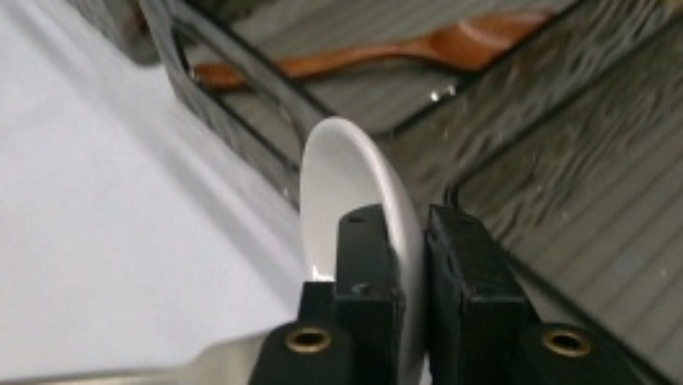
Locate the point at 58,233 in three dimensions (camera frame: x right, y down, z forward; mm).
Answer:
(-118, 17, 234)

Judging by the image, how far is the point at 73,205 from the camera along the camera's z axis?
9.58 inches

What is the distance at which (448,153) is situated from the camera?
0.186 m

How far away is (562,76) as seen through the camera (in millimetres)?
215

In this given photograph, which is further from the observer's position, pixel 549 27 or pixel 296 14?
pixel 296 14

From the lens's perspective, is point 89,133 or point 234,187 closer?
point 234,187

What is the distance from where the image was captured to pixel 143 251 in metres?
0.226

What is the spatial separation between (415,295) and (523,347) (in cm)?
2.5

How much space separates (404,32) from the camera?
30.5 centimetres

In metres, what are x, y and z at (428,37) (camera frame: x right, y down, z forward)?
(0.043, -0.077, 0.281)

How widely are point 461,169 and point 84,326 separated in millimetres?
150

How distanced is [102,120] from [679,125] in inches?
10.66

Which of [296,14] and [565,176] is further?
[296,14]

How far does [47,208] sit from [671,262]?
0.255 metres

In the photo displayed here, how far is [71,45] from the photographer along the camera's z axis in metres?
0.315

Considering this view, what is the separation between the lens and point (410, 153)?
0.546 ft

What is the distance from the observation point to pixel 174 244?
0.227m

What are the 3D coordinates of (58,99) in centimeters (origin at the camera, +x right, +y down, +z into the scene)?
(-14.4, -4.7, 28.8)

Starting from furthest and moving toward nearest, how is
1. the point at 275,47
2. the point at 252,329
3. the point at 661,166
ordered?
the point at 275,47 → the point at 661,166 → the point at 252,329

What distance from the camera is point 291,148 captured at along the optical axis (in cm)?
25.3

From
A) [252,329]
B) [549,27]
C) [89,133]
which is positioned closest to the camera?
[549,27]

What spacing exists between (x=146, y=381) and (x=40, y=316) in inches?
2.10
